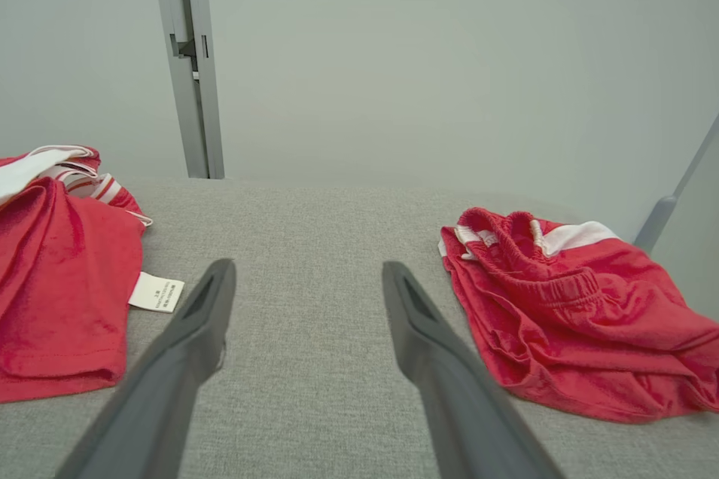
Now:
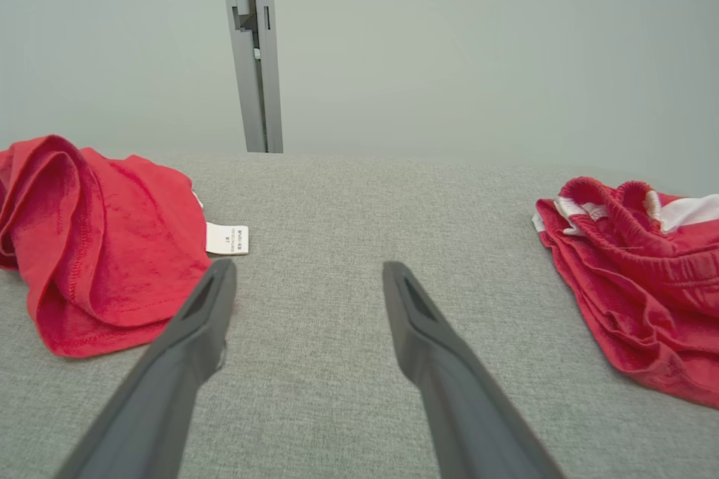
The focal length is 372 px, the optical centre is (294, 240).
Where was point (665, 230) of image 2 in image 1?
[547, 254]
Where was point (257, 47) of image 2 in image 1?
[195, 70]
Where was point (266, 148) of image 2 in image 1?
[207, 173]
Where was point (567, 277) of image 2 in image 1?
[462, 299]
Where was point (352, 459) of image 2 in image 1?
out of view
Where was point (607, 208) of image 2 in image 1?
[497, 235]
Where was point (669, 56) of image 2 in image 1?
[570, 92]
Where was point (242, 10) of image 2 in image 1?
[179, 37]
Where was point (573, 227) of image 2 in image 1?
[469, 252]
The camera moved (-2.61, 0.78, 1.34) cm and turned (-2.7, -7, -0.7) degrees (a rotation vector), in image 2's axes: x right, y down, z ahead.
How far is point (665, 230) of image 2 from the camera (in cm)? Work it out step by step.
Match in image 1: (547, 254)
Lens distortion: too large to triangulate
Depth by eye ≈ 24.7 cm
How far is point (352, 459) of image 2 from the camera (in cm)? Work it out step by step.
Match in image 1: out of view, so can't triangulate
Depth by eye ≈ 16.5 cm
